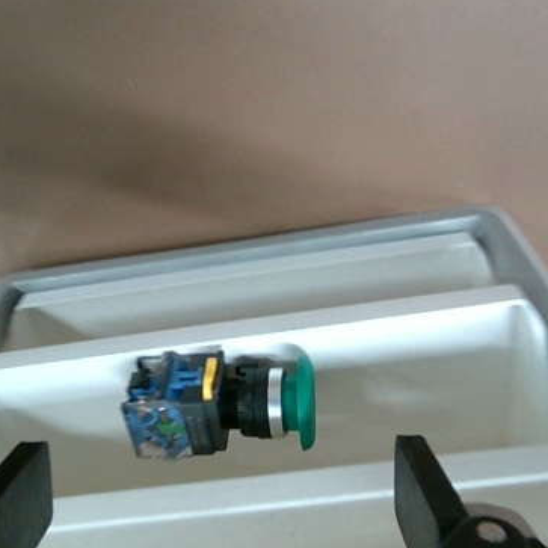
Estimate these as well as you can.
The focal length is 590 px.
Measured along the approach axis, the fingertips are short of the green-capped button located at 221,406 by 7.3 centimetres.
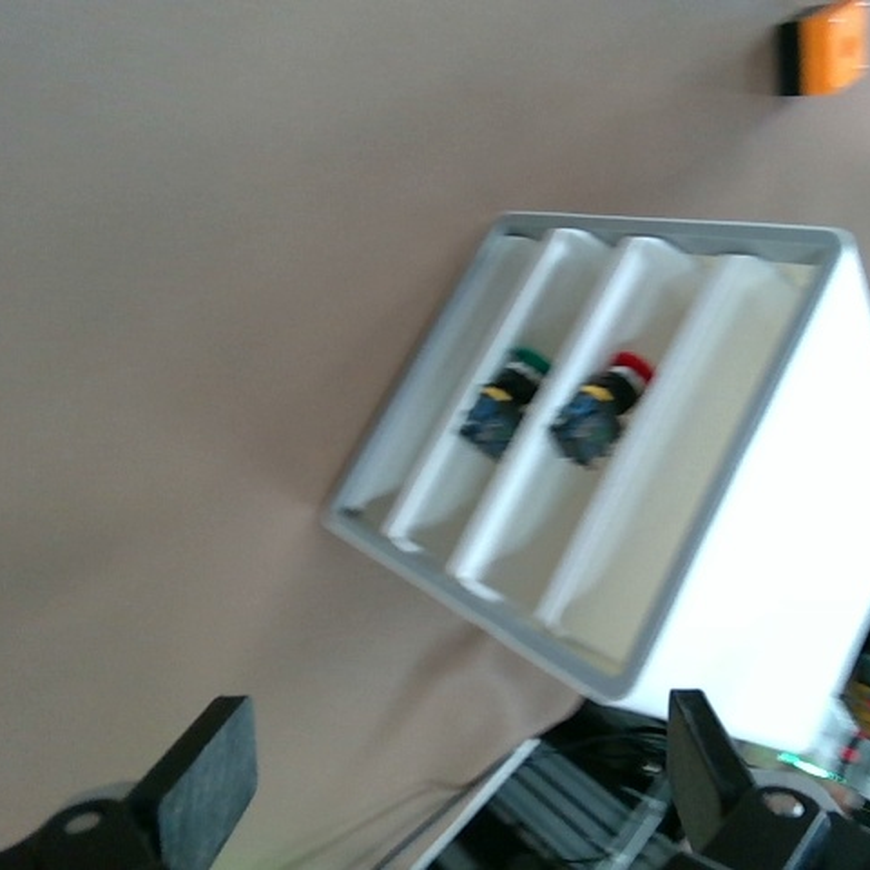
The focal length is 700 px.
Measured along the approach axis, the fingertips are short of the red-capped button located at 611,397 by 29.3 centimetres.
